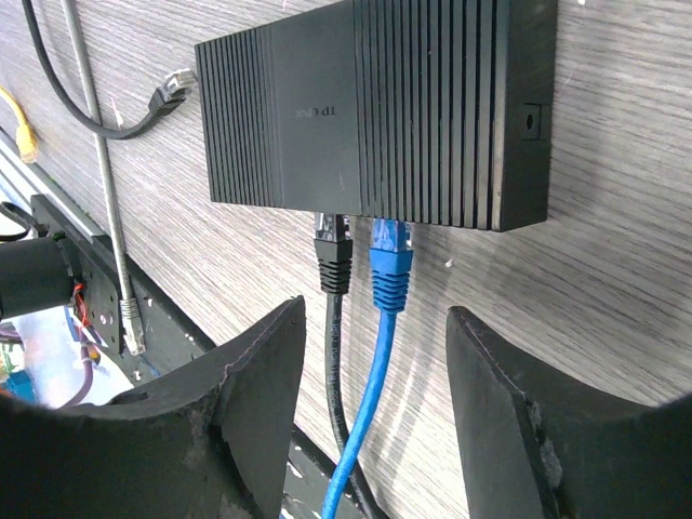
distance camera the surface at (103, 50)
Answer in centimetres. ~32.2 centimetres
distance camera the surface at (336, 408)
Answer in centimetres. ~20.4 centimetres
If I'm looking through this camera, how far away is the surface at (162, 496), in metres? ~0.062 metres
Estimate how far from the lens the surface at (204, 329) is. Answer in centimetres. ~30.2 centimetres
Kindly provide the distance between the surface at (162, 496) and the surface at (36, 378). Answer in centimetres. ~76.2 centimetres
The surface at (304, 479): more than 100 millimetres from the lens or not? Yes
